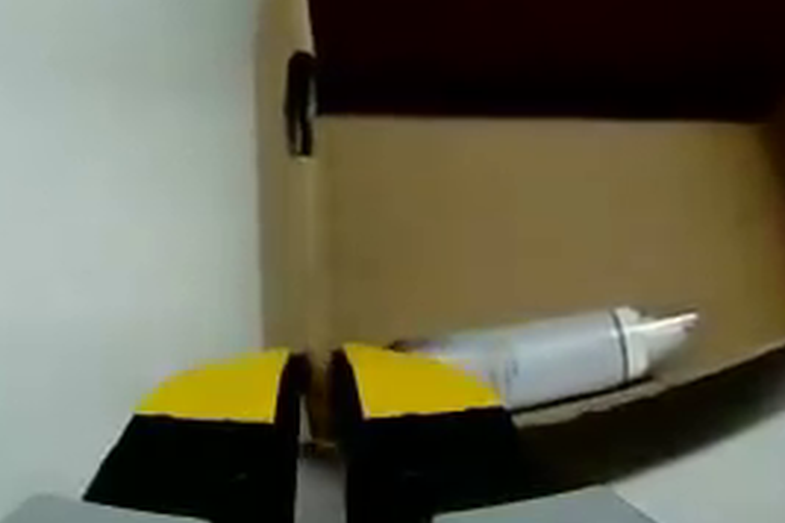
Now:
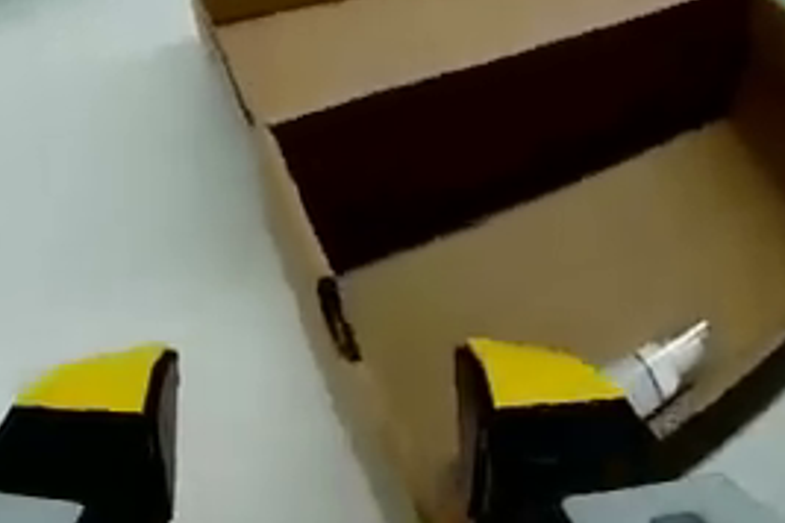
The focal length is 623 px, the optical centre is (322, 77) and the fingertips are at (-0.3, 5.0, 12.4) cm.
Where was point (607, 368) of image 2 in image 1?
[574, 321]
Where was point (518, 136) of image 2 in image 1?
[553, 34]
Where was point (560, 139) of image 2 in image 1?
[593, 61]
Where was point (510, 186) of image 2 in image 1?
[526, 92]
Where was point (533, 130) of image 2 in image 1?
[570, 35]
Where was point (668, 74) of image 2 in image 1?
[721, 44]
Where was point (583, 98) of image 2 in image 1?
[631, 23]
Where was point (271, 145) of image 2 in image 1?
out of view
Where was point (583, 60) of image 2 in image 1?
out of view
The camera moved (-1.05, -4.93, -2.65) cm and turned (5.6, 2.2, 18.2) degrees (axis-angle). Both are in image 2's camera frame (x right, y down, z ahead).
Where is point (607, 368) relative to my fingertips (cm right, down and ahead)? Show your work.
In image 1: (574, 321)
Lens distortion: too large to triangulate
Estimated depth ≈ 23.5 cm
Right of the camera ≈ 12.7 cm
Down from the camera ≈ 13.0 cm
Offset = (right, down, depth) - fingertips = (12.7, 13.0, 23.5) - (-0.3, 5.0, 12.4) = (13.0, 8.0, 11.1) cm
Is that point where the fingertips would close? no
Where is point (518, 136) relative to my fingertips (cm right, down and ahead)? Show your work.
In image 1: (553, 34)
Lens distortion: too large to triangulate
Estimated depth ≈ 27.9 cm
Right of the camera ≈ 9.2 cm
Down from the camera ≈ 2.8 cm
Offset = (right, down, depth) - fingertips = (9.2, 2.8, 27.9) - (-0.3, 5.0, 12.4) = (9.5, -2.2, 15.5) cm
Is that point where the fingertips would close? no
